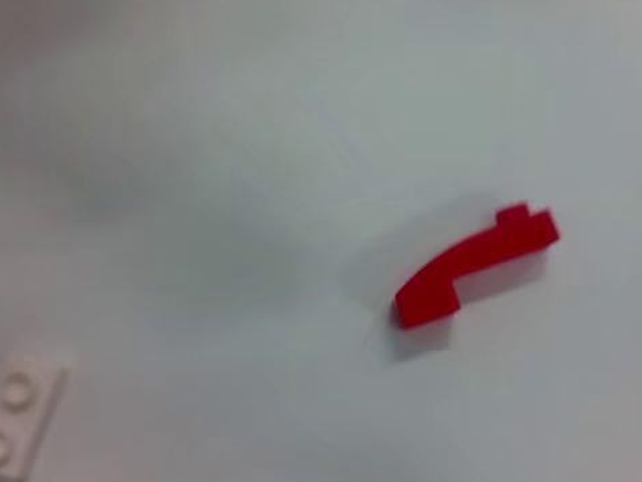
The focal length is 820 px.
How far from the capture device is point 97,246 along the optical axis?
0.771ft

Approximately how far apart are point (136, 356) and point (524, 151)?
4.84 inches

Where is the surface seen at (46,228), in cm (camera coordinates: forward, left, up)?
(23.6, 7.8, 0.3)

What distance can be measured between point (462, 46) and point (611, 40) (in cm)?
4.2

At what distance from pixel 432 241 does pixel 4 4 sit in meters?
0.145

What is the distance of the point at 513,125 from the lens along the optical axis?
23.6cm

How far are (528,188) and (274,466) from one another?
0.104 meters

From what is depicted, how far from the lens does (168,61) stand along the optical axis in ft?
0.797

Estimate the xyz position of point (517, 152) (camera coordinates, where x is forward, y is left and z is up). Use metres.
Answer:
(0.235, -0.055, 0.025)

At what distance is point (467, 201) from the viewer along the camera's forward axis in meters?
0.233

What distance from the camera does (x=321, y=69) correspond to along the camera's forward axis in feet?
0.790

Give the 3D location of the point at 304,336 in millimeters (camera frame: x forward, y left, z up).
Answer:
(229, 5, -26)

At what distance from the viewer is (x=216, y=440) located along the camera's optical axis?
0.226 meters

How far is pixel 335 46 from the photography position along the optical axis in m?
0.242

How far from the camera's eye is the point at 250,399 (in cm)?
22.7

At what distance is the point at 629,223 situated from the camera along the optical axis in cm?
23.1

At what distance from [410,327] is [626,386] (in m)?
0.059

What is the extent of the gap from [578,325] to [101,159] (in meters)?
0.142
